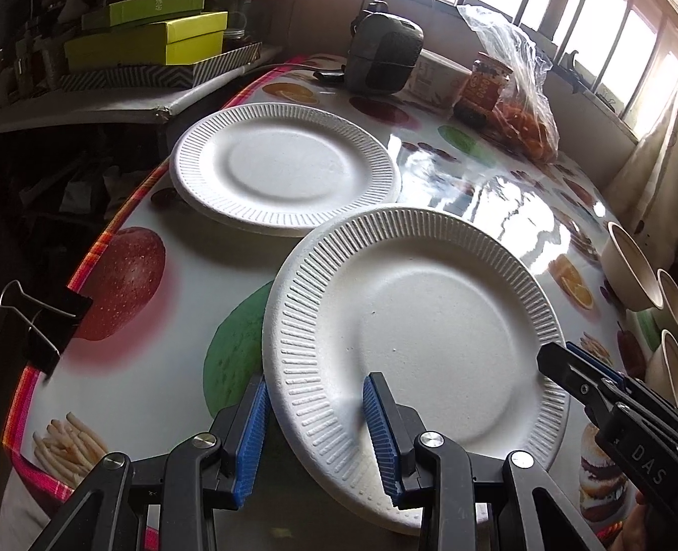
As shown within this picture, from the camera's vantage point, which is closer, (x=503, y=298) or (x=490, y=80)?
(x=503, y=298)

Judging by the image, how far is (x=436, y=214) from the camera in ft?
0.589

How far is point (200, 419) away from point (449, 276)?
0.154 metres

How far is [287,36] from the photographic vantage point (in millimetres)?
571

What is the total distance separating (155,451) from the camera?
0.099 m

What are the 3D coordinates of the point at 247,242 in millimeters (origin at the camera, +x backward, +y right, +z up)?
(-179, -54, 20)

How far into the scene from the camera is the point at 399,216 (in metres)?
0.174

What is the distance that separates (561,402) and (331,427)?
132 millimetres

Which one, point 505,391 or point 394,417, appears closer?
point 394,417

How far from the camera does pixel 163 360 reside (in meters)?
0.125

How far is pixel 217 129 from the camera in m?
0.227

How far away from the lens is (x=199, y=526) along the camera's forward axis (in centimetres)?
4.2

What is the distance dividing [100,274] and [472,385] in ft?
0.708

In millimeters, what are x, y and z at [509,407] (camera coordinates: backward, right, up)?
(-138, 94, -68)

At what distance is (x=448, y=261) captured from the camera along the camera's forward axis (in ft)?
0.592

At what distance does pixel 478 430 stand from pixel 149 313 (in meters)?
0.177

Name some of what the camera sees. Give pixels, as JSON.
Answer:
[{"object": "binder clip", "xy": [39, 317]}]

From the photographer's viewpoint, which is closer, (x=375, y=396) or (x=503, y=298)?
(x=375, y=396)
